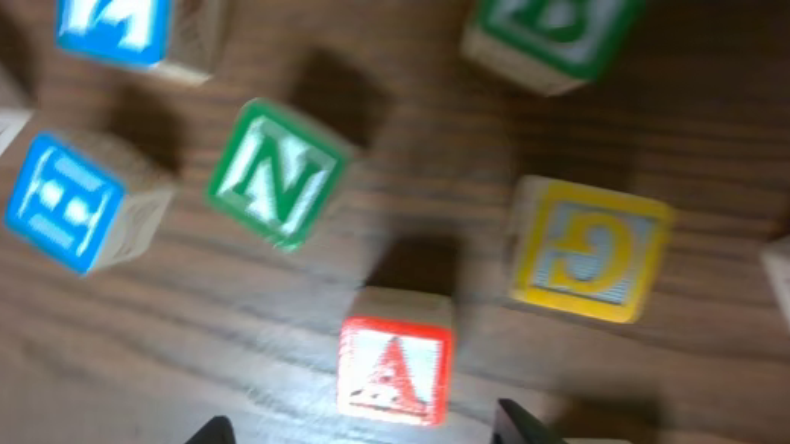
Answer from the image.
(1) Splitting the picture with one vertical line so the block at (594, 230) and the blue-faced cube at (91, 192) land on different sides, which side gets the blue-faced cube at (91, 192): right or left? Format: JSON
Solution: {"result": "left"}
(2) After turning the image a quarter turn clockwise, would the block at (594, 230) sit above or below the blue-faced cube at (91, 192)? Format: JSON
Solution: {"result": "below"}
